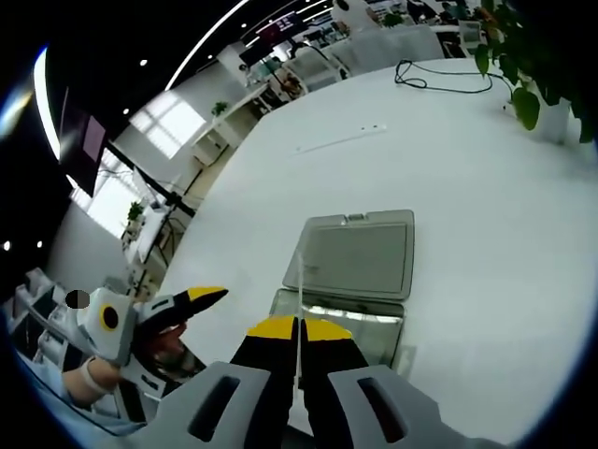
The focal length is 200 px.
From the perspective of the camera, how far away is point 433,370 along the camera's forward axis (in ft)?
0.43

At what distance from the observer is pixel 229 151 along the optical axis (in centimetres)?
414.3

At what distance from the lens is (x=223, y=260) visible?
446 mm

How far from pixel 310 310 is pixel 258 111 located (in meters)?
4.54

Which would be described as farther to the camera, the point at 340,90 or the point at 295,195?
the point at 340,90

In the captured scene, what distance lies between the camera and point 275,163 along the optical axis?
58.1 centimetres

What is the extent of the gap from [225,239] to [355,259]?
1.206 feet

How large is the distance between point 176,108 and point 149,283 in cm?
428.7

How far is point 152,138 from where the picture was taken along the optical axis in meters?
3.41

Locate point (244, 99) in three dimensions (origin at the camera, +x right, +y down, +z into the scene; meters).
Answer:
(-1.104, -2.582, 3.238)

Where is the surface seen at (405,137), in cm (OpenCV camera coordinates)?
(22.0, -18.9, 33.8)

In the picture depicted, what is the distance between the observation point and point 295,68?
1.55m

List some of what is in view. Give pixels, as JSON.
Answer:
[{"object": "window", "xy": [172, 123]}]

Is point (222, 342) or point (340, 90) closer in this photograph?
point (222, 342)

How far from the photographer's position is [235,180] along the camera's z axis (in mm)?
693

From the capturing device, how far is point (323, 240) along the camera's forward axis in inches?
11.17

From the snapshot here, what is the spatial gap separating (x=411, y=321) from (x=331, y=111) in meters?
0.66

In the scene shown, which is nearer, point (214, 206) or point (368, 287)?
point (368, 287)
